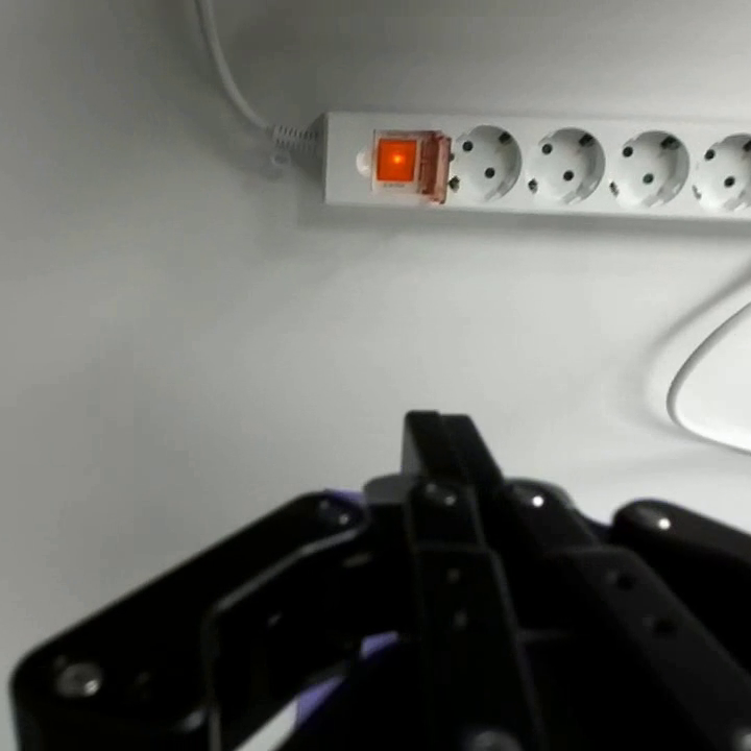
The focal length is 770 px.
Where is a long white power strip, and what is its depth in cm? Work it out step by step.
Location: (515, 165)
Opposite edges: (643, 215), (646, 121)
Size in pixels = sqrt((646 - 643)**2 + (215 - 121)**2) = 94 px
Real size ~ 4.8 cm
Depth = focal length * real size / size in pixels = 770 * 4.8 / 94 = 39.3 cm
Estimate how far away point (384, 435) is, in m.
0.51
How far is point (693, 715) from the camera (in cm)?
7.3
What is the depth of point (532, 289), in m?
0.46
